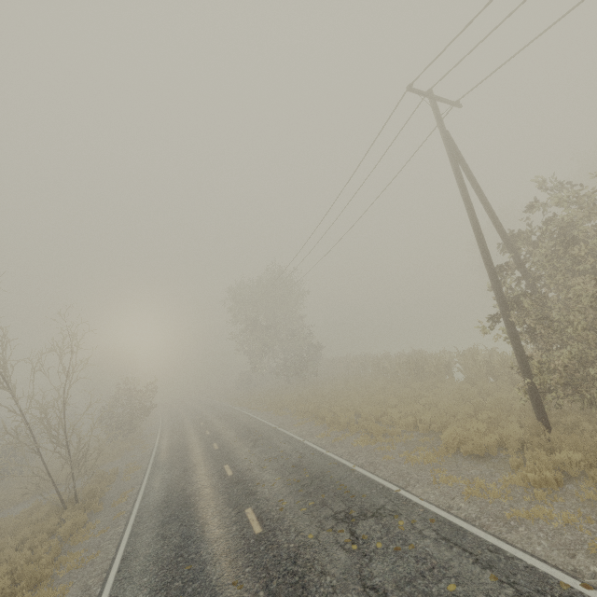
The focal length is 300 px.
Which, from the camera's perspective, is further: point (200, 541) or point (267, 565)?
point (200, 541)

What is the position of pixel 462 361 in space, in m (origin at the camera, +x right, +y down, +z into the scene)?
(9.64, 3.71, 17.58)

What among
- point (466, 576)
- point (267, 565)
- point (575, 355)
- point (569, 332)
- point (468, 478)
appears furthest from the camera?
point (575, 355)

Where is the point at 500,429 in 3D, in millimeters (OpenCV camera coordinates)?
(6263, 4065, 9258)

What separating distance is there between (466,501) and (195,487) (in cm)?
982

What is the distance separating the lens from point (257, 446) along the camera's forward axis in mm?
15094

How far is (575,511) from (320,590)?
5205mm

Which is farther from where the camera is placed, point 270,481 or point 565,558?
point 270,481

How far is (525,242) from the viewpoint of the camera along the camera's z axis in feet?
36.6

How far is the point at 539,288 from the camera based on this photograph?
10.3 meters

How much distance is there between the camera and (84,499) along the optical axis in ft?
46.5

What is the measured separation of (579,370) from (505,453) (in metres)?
3.27

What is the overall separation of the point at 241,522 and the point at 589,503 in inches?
319

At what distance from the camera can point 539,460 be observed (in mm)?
7570

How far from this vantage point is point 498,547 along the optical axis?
5375mm

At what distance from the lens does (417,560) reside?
5.49 meters

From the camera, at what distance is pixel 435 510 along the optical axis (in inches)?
268

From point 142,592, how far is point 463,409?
38.1 feet

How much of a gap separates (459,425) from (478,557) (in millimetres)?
6474

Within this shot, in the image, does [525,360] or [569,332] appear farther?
[525,360]

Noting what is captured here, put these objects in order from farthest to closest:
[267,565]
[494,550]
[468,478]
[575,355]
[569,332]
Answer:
[575,355] → [569,332] → [468,478] → [267,565] → [494,550]
